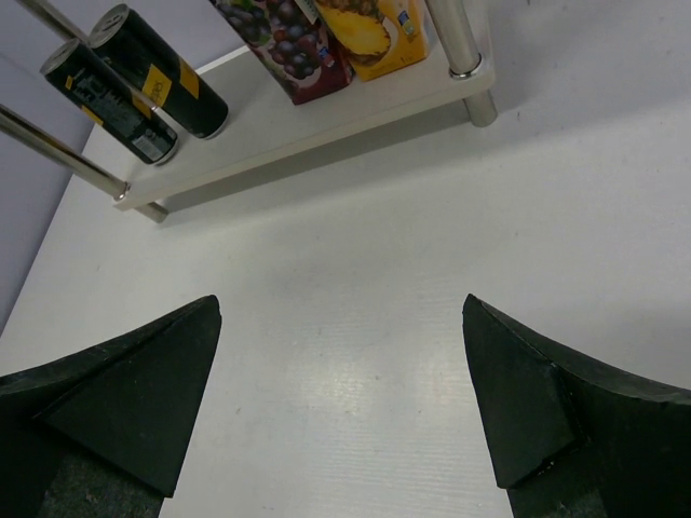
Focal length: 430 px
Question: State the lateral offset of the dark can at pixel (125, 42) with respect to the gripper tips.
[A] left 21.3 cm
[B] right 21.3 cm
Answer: [A] left 21.3 cm

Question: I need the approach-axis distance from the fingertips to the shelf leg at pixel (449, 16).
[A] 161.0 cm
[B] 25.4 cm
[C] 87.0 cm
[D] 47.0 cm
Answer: [B] 25.4 cm

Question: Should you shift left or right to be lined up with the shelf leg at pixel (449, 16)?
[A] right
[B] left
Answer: [A] right

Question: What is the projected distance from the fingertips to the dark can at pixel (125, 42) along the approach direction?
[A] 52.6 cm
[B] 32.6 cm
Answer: [B] 32.6 cm

